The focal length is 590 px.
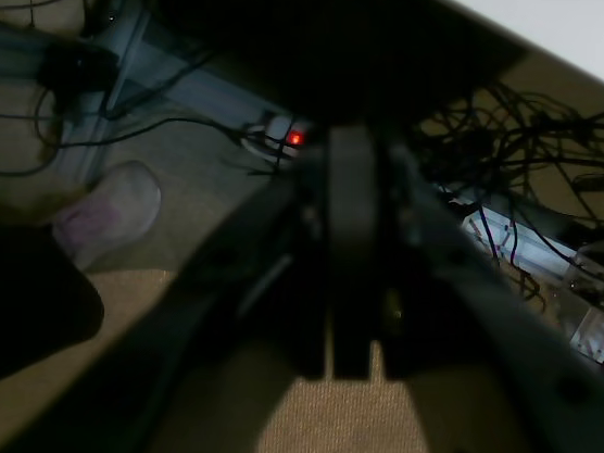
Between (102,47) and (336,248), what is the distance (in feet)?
2.694

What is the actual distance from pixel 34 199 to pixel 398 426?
2.261ft

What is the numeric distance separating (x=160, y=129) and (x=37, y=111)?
17.3 cm

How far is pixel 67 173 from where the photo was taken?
0.896m

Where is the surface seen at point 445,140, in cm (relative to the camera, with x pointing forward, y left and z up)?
(81.8, -20.4, 12.2)

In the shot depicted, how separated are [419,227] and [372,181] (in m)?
0.017

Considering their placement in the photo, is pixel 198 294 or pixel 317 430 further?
pixel 317 430

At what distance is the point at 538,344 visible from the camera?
2.62 inches

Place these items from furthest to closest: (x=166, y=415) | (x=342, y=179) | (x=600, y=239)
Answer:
(x=600, y=239), (x=342, y=179), (x=166, y=415)

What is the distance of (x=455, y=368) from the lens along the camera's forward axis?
0.078 m

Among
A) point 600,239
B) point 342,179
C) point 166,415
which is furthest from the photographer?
point 600,239

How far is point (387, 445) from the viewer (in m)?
1.026

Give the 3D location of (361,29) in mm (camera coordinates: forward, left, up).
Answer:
(798, -82, 271)

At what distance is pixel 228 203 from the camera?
90.3 centimetres

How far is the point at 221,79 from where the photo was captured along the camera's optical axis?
0.840 metres

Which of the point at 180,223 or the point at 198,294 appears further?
the point at 180,223

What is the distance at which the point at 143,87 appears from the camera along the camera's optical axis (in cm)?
85.2

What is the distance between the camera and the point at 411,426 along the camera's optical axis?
1.012m

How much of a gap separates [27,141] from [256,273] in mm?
910

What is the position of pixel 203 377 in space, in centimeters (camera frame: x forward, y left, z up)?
(7.3, 1.2, -1.8)

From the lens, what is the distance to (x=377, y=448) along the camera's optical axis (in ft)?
3.377

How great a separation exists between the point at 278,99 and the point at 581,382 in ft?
2.619
